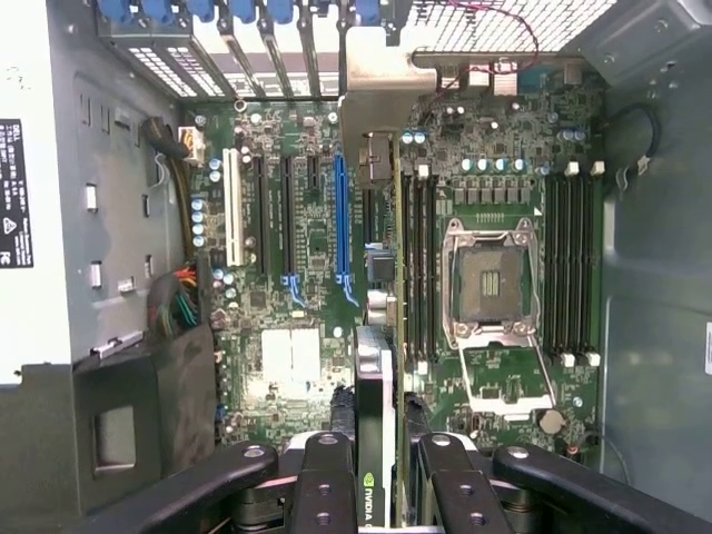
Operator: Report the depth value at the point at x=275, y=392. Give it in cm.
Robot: 34.6
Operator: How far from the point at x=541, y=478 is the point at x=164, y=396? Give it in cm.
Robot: 20.4
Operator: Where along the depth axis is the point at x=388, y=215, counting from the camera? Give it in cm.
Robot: 33.9
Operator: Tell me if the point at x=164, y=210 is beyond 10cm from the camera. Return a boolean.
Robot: True
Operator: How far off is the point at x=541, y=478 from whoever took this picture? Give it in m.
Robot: 0.090
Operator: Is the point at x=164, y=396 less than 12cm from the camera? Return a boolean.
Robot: False
